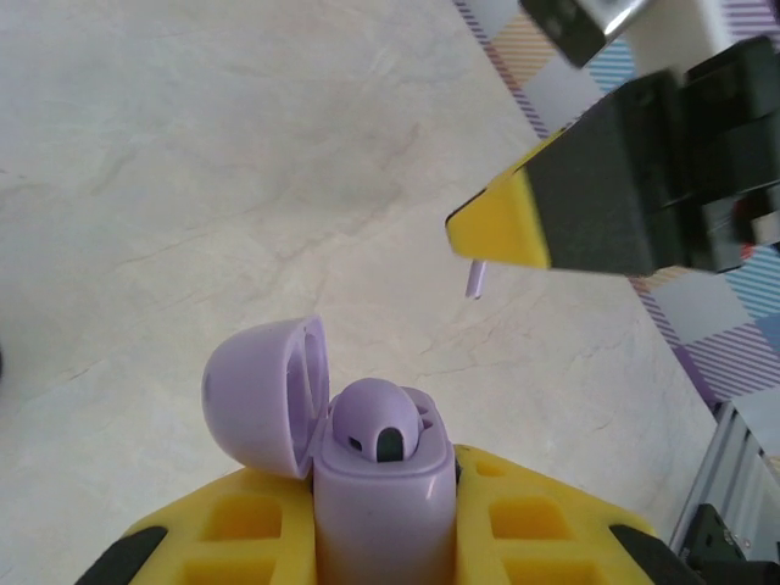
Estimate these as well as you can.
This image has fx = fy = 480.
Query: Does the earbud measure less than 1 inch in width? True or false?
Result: true
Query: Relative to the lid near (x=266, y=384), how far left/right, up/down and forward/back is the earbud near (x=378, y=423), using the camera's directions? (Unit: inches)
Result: right by 0.6 inches; down by 0.2 inches; forward by 0.1 inches
